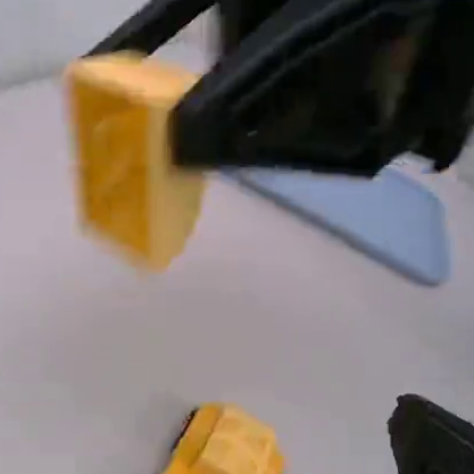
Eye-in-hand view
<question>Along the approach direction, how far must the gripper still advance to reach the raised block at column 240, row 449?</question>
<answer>around 9.4 centimetres</answer>
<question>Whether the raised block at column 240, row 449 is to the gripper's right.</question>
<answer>yes</answer>
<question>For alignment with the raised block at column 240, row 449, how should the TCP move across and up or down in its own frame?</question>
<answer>3.3 centimetres to the right, then 11.8 centimetres down</answer>
